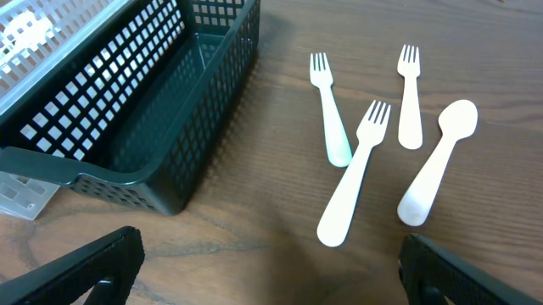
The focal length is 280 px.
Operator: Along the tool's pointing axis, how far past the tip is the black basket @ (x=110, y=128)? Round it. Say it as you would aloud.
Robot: Nineteen centimetres
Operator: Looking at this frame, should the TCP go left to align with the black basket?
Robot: Yep
